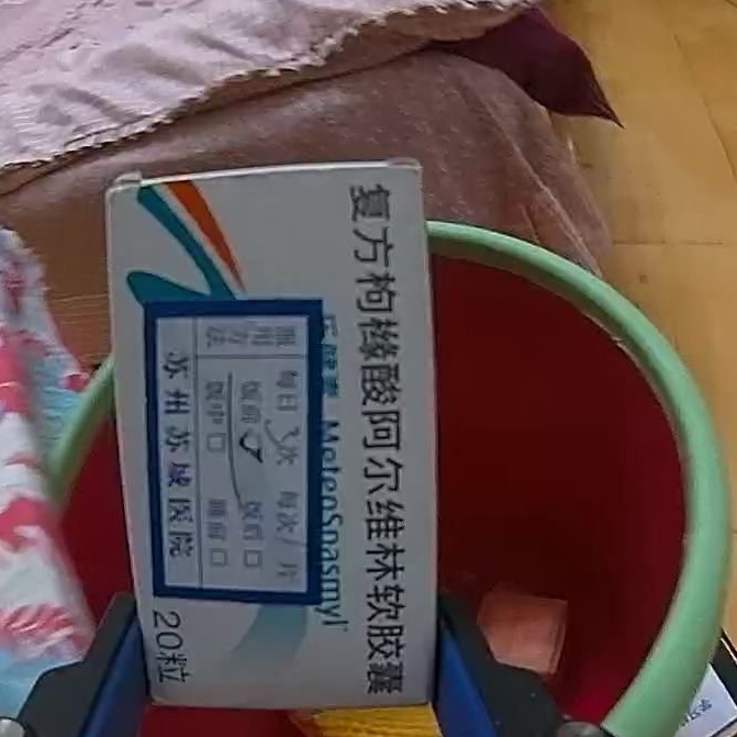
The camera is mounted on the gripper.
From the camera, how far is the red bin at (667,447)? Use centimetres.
About 17.9 centimetres.
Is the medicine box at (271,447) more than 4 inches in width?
No.
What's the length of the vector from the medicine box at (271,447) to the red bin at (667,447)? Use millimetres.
About 139 millimetres.
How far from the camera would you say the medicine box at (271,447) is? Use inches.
About 4.0 inches.
